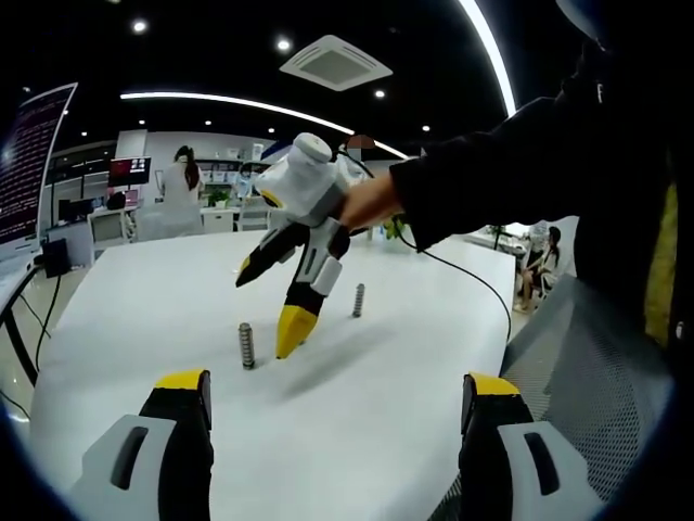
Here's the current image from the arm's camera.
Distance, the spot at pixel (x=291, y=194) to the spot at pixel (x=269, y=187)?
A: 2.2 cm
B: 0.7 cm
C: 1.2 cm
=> A
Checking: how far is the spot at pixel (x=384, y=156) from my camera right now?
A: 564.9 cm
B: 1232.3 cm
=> A
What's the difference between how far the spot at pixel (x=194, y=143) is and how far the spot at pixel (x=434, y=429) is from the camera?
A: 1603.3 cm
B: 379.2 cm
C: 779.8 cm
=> B
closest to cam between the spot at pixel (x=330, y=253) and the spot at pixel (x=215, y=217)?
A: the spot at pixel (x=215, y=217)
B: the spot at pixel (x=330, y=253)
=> B
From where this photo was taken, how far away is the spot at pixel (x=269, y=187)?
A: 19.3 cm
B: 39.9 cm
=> A
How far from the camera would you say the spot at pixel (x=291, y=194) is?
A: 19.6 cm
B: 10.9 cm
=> A
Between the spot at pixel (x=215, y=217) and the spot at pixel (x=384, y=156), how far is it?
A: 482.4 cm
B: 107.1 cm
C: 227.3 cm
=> A
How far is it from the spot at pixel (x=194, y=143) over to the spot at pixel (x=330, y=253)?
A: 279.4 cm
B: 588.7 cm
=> B
